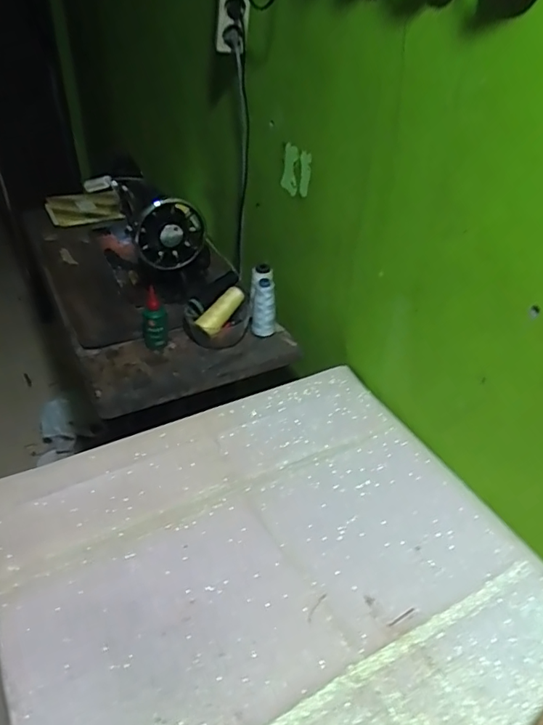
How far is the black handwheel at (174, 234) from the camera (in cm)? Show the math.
Edge pixels: (169, 197), (169, 271)
True size ≈ 13.8 cm
Size in pixels = 271 - 197 = 74 px
Focal length ≈ 520 px
Distance from the camera = focal length * true size / size in pixels = 520 * 13.8 / 74 = 97.0 cm
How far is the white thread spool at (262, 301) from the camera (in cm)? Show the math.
Edge pixels: (261, 264), (264, 338)
True size ≈ 14.3 cm
Size in pixels = sqrt((264 - 261)^2 + (338 - 264)^2) = 74 px
Distance from the camera = focal length * true size / size in pixels = 520 * 14.3 / 74 = 100.5 cm
